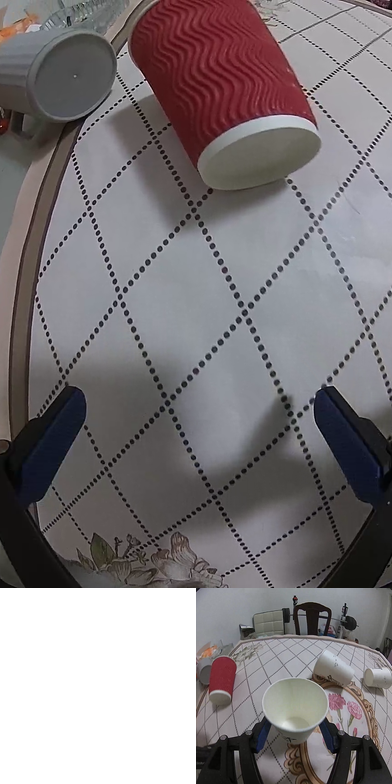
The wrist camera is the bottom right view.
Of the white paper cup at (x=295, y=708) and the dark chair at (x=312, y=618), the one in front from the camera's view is the white paper cup.
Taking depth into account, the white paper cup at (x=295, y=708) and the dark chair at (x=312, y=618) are 1039 mm apart.
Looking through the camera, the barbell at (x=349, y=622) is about 1233 mm away.
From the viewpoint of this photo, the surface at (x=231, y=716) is 171 mm away.
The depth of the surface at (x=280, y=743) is 141 mm.
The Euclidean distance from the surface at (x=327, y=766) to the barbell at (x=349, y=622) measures 2057 mm.
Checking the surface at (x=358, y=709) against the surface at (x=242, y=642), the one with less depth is the surface at (x=358, y=709).
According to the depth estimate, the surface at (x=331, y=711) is 178 mm from the camera.
